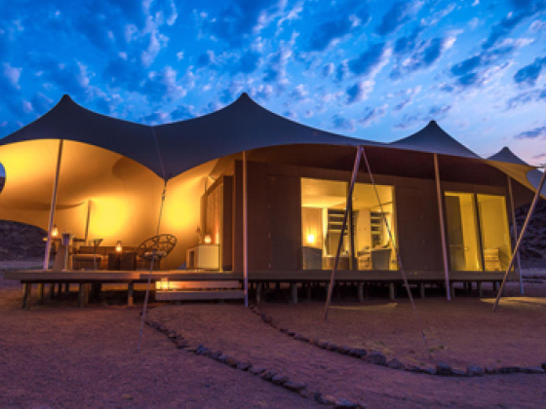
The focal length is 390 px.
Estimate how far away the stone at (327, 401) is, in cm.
238.3
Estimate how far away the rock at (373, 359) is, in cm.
339.2
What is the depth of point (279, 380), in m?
2.771
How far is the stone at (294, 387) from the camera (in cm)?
264.6
